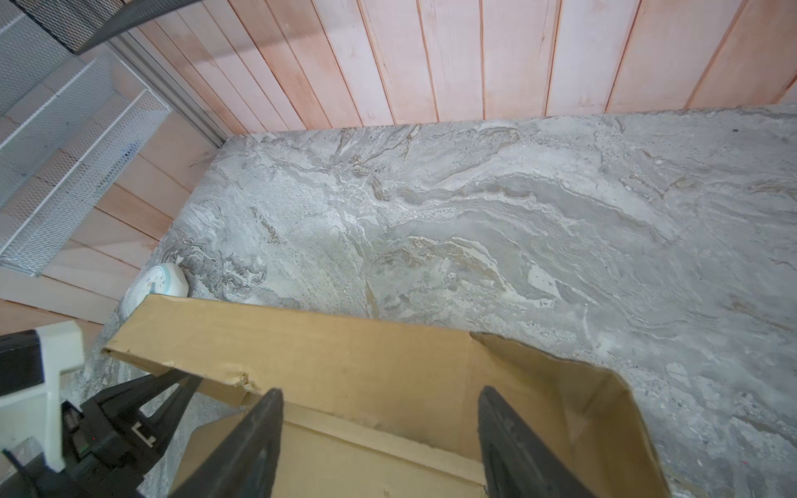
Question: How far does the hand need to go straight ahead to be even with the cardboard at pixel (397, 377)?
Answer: 3.7 centimeters

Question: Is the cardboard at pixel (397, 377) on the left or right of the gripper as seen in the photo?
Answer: Right

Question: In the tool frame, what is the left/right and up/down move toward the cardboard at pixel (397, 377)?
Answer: 1.1 centimeters to the right, then 3.4 centimeters down

